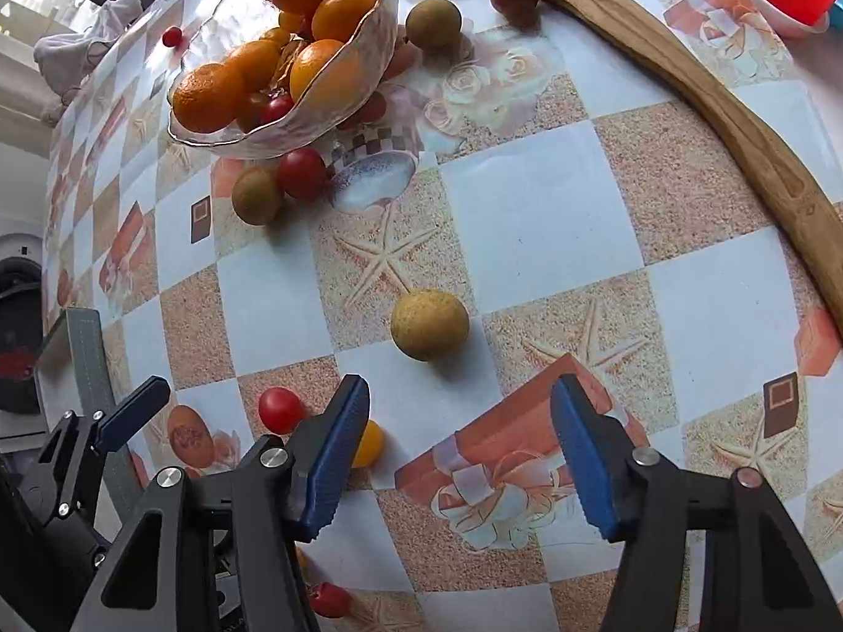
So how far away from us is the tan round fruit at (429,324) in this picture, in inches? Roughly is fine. About 5 inches from the camera.
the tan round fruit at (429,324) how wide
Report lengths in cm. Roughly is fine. About 3 centimetres, judging by the image.
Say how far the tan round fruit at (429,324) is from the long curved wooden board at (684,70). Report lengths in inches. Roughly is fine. Roughly 6 inches in a straight line.
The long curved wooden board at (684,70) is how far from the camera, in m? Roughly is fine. About 0.12 metres from the camera.
